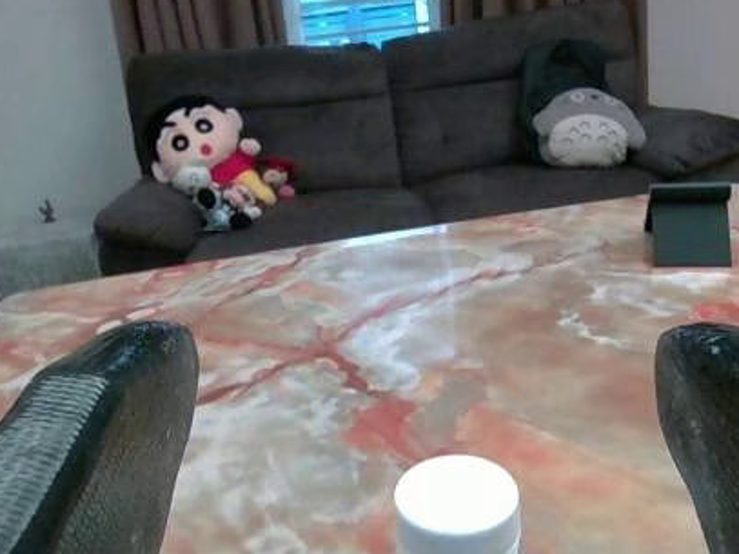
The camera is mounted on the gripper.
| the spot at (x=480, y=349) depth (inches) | 21.2 |
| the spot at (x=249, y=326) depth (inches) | 25.0 |
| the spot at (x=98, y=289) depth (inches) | 30.9 |
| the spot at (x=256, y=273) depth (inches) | 30.3 |
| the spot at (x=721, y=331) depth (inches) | 3.6 |
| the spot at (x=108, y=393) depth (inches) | 2.9 |
